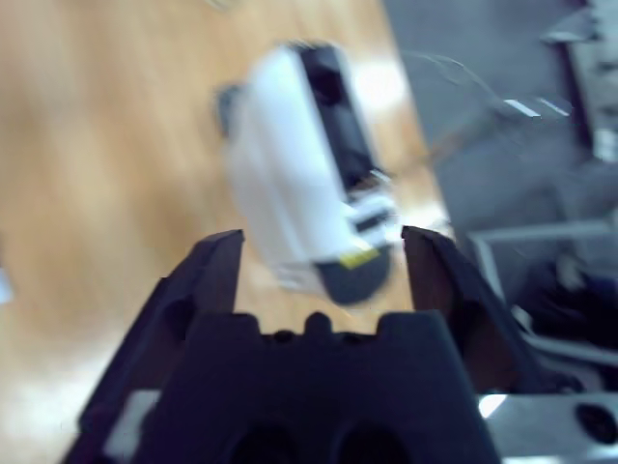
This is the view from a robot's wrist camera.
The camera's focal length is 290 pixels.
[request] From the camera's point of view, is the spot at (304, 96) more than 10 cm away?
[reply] Yep.
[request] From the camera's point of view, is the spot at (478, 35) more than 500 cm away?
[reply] Nope.
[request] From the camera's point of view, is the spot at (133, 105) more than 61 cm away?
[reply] Nope.
